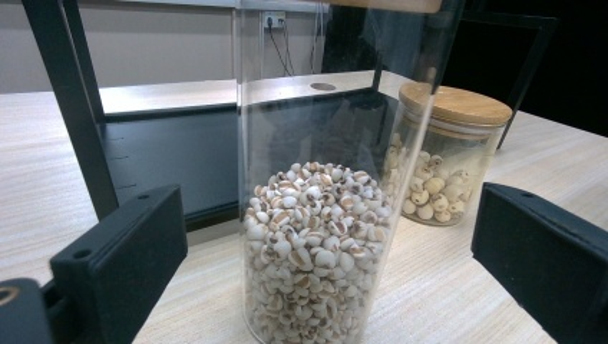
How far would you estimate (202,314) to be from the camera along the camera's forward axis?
145 millimetres

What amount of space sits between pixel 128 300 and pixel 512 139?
455 millimetres

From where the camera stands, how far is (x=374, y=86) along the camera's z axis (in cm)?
7.6

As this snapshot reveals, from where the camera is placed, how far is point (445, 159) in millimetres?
200

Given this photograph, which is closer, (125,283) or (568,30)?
(125,283)

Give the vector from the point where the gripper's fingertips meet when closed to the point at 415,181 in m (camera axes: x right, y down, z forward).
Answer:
(0.067, -0.001, 0.102)

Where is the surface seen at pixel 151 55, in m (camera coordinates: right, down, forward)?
(-0.870, -0.667, 1.761)

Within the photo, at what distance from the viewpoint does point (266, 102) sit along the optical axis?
0.084 meters

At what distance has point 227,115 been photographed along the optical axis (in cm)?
36.7

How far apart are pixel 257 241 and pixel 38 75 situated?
6.683ft

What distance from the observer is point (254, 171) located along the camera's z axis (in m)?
0.097

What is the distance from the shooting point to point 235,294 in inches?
6.15

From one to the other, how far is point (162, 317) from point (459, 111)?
19.2 cm

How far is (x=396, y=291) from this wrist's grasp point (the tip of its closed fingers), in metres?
0.087

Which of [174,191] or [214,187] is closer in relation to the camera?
[174,191]

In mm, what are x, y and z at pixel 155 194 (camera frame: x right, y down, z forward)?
(-39, 6, 81)

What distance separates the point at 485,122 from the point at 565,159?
25.5 centimetres

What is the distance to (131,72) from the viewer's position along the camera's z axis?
1751mm

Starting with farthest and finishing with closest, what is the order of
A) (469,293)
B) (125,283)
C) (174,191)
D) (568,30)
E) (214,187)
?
(568,30)
(214,187)
(469,293)
(174,191)
(125,283)

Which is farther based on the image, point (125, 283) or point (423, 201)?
point (423, 201)

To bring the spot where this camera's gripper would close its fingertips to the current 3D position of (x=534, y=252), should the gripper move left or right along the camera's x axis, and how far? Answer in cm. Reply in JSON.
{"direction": "right", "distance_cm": 4.4}

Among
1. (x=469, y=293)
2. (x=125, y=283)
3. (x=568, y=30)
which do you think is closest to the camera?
(x=125, y=283)

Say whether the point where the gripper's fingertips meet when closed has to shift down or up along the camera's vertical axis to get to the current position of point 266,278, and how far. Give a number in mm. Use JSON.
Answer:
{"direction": "down", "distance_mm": 30}

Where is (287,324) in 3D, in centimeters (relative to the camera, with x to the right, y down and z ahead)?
(-0.6, 5.7, 11.7)

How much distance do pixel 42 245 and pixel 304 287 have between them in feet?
0.550

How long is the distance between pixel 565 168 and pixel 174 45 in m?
1.939

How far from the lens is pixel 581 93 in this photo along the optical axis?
0.642 m
